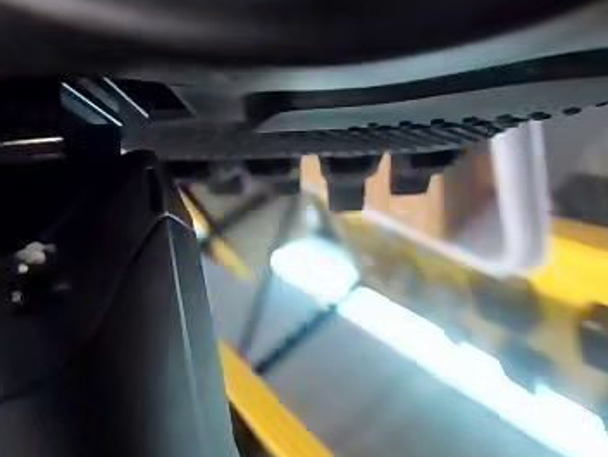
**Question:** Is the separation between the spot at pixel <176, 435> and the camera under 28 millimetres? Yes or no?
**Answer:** no

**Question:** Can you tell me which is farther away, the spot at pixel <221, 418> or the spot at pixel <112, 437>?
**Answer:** spot at pixel <221, 418>

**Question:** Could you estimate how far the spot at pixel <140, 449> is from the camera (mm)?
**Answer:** 57

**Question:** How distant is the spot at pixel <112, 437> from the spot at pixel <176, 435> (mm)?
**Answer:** 13

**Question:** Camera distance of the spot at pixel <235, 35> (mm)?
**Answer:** 50

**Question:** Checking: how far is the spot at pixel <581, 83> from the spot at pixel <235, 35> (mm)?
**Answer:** 42

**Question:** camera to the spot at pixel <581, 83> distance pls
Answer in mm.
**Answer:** 65

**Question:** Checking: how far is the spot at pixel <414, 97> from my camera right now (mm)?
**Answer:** 66

